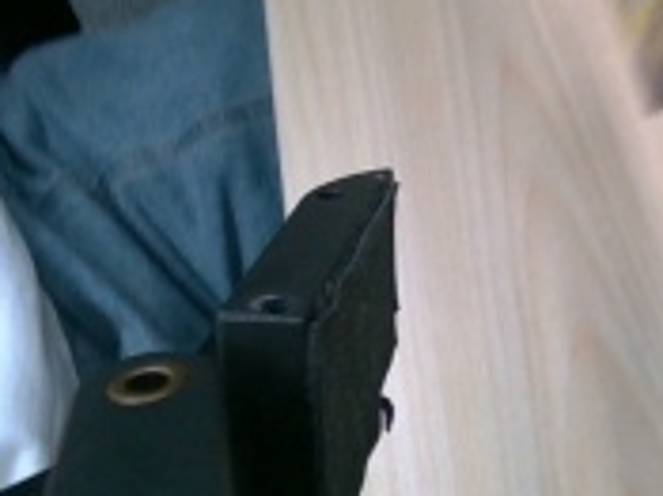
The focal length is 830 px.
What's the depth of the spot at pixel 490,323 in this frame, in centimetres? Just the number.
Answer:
20.1
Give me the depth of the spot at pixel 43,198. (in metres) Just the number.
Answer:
0.346
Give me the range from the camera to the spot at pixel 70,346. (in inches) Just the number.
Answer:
12.6
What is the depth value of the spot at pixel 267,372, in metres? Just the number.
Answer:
0.074
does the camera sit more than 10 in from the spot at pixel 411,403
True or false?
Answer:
False
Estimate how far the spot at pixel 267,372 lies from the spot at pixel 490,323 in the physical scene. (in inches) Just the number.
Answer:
5.3
